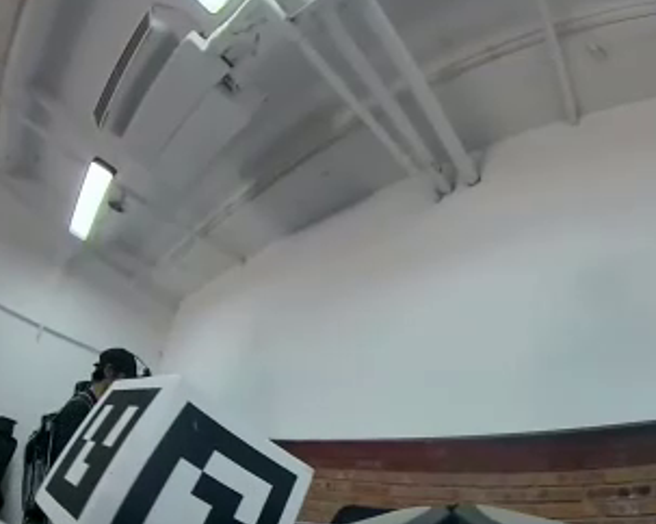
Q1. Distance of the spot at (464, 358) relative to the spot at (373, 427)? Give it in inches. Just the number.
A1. 20.8

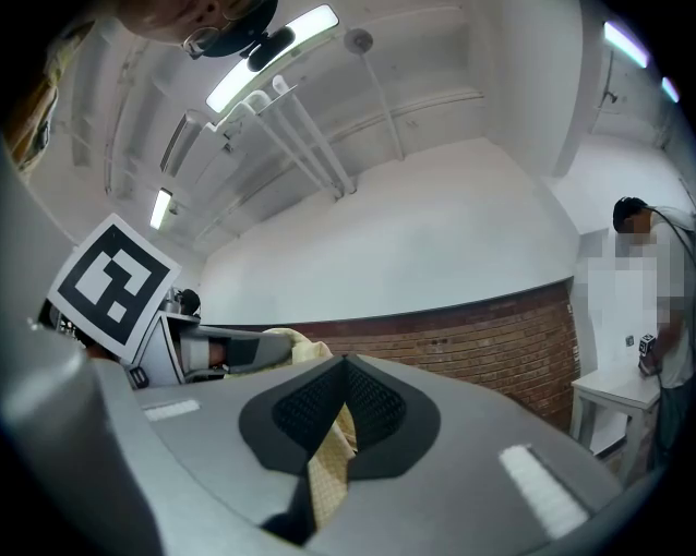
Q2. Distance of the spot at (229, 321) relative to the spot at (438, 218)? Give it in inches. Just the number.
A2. 113.4

